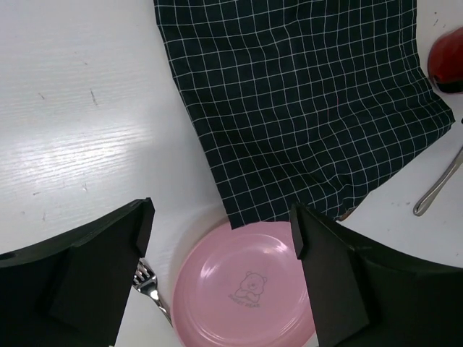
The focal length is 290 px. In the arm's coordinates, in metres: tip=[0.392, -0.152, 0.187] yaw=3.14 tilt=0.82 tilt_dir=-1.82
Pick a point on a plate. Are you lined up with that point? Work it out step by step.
Plate: pixel (240, 292)
Spot straight below the gripper: (186, 176)
Error right in the image ≈ 0.065 m
Error up in the image ≈ -0.146 m
Image right, in the arm's axes = (cos(yaw), sin(yaw)) = (cos(3.14), sin(3.14)) = (-1.000, 0.002)
Image up, in the arm's axes = (-sin(yaw), cos(yaw)) = (-0.002, -1.000)
Move = error right × image right + error up × image up = 0.065 × (-1.000, 0.002) + (-0.146) × (-0.002, -1.000) = (-0.065, 0.146) m
Goal = tip + move = (0.392, -0.152) + (-0.065, 0.146) = (0.327, -0.006) m
Distance to move = √((-0.065)² + 0.146²) = 0.160 m
Lined up (within 0.02 m)? 0.160 ≥ 0.02, so no
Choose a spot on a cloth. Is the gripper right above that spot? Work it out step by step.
Cloth: pixel (311, 100)
Spot straight below the gripper: (186, 176)
Error right in the image ≈ 0.143 m
Error up in the image ≈ 0.088 m
Image right, in the arm's axes = (cos(yaw), sin(yaw)) = (cos(3.14), sin(3.14)) = (-1.000, 0.002)
Image up, in the arm's axes = (-sin(yaw), cos(yaw)) = (-0.002, -1.000)
Move = error right × image right + error up × image up = 0.143 × (-1.000, 0.002) + 0.088 × (-0.002, -1.000) = (-0.143, -0.088) m
Goal = tip + move = (0.392, -0.152) + (-0.143, -0.088) = (0.249, -0.240) m
Distance to move = √((-0.143)² + (-0.088)²) = 0.168 m
Lined up (within 0.02 m)? 0.168 ≥ 0.02, so no
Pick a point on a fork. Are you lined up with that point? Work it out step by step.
Fork: pixel (145, 278)
Spot straight below the gripper: (186, 176)
Error right in the image ≈ -0.047 m
Error up in the image ≈ -0.115 m
Image right, in the arm's axes = (cos(yaw), sin(yaw)) = (cos(3.14), sin(3.14)) = (-1.000, 0.002)
Image up, in the arm's axes = (-sin(yaw), cos(yaw)) = (-0.002, -1.000)
Move = error right × image right + error up × image up = -0.047 × (-1.000, 0.002) + (-0.115) × (-0.002, -1.000) = (0.047, 0.115) m
Goal = tip + move = (0.392, -0.152) + (0.047, 0.115) = (0.439, -0.037) m
Distance to move = √(0.047² + 0.115²) = 0.124 m
Lined up (within 0.02 m)? 0.124 ≥ 0.02, so no
